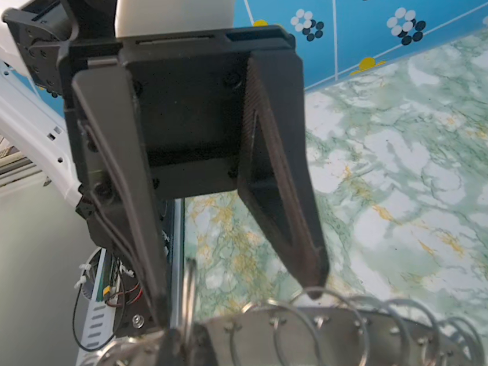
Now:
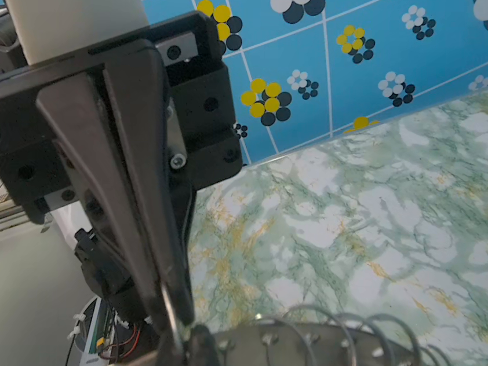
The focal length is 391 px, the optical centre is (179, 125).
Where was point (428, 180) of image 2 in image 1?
[437, 121]
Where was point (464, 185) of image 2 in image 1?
[475, 124]
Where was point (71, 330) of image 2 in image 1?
[78, 279]
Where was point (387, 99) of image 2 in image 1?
[396, 38]
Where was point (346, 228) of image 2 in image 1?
[352, 172]
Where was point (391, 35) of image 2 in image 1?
out of view
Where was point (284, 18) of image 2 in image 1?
out of view
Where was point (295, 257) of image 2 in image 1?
hidden
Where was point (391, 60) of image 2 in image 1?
out of view
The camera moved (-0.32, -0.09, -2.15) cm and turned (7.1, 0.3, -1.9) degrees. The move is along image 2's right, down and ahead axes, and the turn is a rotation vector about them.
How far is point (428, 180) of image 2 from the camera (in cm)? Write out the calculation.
Match in image 1: (437, 121)
Lens distortion: small
Without the rotation = (437, 121) rotated by (-7.1, -0.3, 1.9) degrees = (435, 178)
Shift in x = 435 − 428 = 7 px, too small to triangulate
Depth ≈ 52.5 cm
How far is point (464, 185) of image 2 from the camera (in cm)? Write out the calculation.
Match in image 1: (475, 124)
Lens distortion: small
Without the rotation = (475, 124) rotated by (-7.1, -0.3, 1.9) degrees = (473, 182)
Shift in x = 473 − 464 = 9 px, too small to triangulate
Depth ≈ 49.5 cm
